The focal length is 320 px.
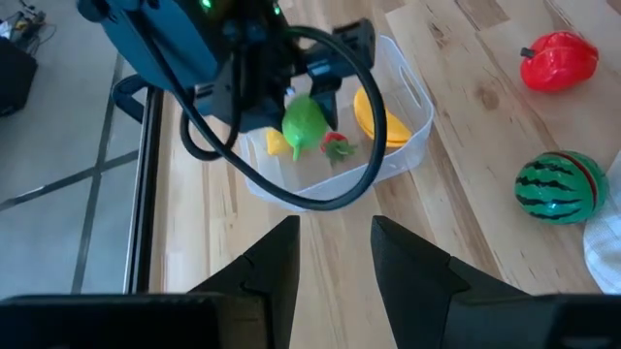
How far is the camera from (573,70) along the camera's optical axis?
0.297 m

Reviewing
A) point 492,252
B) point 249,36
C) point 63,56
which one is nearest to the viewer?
point 249,36

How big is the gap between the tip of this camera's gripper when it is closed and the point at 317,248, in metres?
0.241

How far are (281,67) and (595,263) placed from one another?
30.0cm

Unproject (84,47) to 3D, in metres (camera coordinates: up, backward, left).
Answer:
(1.203, -2.882, 2.118)

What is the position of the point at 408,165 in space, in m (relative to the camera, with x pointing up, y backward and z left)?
(0.013, -0.340, -0.104)

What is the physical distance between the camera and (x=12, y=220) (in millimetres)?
2129

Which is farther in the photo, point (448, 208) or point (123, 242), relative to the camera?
point (123, 242)

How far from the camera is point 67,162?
7.235 feet

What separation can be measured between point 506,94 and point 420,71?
0.343 feet

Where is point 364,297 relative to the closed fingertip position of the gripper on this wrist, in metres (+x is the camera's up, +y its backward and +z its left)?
(-0.098, -0.197, -0.040)

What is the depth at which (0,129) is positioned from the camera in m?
2.751

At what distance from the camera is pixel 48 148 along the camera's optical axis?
2362 millimetres

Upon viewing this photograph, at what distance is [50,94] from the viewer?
2722mm

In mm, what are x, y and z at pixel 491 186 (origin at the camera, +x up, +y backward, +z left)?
(-9, -309, -177)

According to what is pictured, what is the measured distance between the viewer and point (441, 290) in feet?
0.203

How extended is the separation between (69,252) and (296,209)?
204.4 centimetres

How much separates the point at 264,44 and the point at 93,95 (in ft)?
9.418

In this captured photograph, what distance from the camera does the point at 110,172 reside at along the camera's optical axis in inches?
78.50

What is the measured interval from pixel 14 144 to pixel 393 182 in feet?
11.130

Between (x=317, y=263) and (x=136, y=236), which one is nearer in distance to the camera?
(x=317, y=263)

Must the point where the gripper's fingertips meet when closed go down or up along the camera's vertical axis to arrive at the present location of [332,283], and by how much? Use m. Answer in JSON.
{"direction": "down", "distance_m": 0.090}

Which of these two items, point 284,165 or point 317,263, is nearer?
point 317,263

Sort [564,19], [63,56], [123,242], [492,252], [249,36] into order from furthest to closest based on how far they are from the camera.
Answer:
[63,56]
[123,242]
[564,19]
[492,252]
[249,36]

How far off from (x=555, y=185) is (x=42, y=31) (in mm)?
4735

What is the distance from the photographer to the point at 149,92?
1.878 ft

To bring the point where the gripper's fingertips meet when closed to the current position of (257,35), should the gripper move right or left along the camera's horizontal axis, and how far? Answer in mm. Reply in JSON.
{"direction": "left", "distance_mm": 50}
